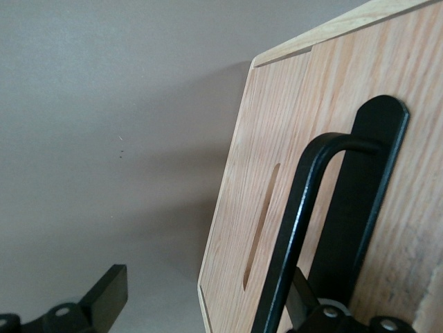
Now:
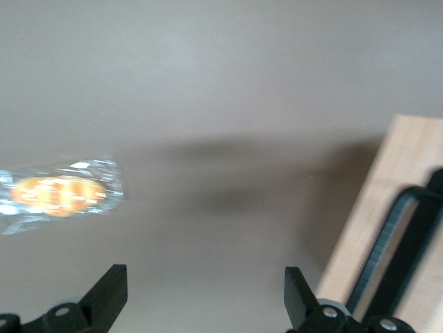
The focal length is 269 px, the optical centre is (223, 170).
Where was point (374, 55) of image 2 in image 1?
out of view
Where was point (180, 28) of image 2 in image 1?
out of view
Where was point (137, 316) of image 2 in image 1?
out of view
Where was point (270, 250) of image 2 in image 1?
[95, 254]
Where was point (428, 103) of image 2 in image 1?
[274, 31]
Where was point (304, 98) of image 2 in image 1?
[88, 27]
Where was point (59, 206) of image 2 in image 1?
out of view
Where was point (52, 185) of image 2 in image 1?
out of view
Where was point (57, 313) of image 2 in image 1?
on the gripper
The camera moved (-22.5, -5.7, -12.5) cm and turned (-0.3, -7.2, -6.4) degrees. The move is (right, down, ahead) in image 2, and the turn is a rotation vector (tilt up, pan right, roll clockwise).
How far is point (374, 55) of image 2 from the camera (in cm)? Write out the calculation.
Same point in image 1: out of view, so can't triangulate
Depth by eye: about 43.0 cm
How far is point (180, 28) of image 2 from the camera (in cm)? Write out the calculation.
Same point in image 1: out of view, so can't triangulate
Depth by eye: about 39.0 cm
